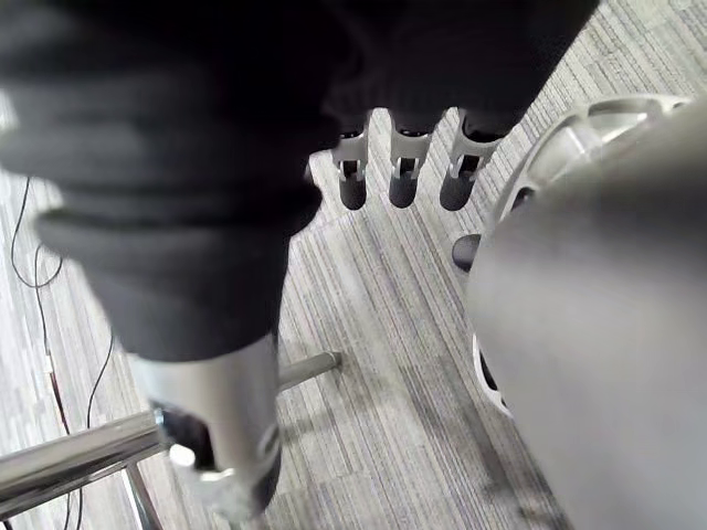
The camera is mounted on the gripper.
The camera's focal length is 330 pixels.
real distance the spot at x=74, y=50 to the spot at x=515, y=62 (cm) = 7
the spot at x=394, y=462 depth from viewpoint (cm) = 59
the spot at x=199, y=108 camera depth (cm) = 5
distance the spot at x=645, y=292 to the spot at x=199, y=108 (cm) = 11
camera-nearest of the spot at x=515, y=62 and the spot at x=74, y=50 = spot at x=74, y=50
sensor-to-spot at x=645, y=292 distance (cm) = 9
